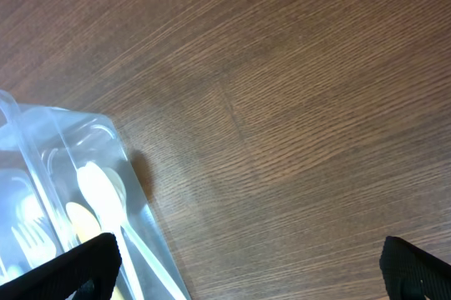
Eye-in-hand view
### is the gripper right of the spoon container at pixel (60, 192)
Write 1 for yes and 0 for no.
1

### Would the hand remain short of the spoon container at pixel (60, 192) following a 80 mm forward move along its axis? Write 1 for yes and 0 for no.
1

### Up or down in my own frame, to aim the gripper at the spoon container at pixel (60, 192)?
down

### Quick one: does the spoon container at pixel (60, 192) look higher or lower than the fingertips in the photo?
higher

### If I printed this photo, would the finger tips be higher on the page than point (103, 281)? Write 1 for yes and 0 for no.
1

